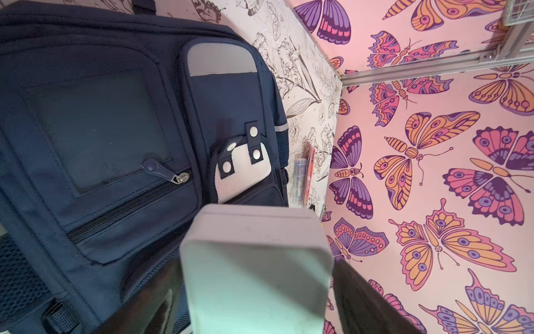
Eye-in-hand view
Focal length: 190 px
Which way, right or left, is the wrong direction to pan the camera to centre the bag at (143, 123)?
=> Right
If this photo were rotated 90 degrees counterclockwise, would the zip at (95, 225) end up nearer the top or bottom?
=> Bottom
